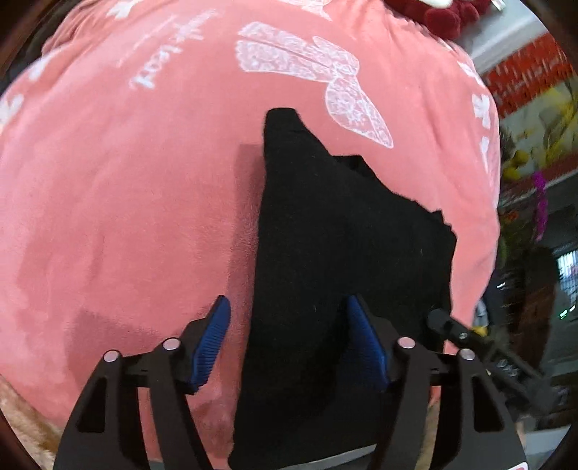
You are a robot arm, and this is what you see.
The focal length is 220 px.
Question: How far does the pink bedspread located at column 126, row 217 lie from the point of view of this shot? [millimetres] No need to be exact.
Answer: 116

Question: For the log: distance between the pink bedspread located at column 126, row 217 and the black garment located at column 336, row 253? [millimetres] No need to be exact.
Answer: 134

Question: camera to the black garment located at column 336, row 253 distance pls
[millimetres] No need to be exact.
Answer: 130

Question: Estimate the distance from the camera to the spot at pixel column 481, row 255. [millimetres] No need to be exact.
Answer: 335

Question: How far apart, point to point, are the spot at pixel column 377, row 96 and the spot at pixel column 344, row 161? [millimetres] No need to be exact.
Answer: 211

Question: Is the spot at pixel column 377, row 96 more than 420 mm from where the picture was taken?
Answer: nope

Question: Say the depth of the spot at pixel column 344, row 161. [millimetres] No need to be exact.
Answer: 176

Question: I need to know which is nearer the camera, the spot at pixel column 402, row 286 or the spot at pixel column 398, row 419.
Answer: spot at pixel column 398, row 419

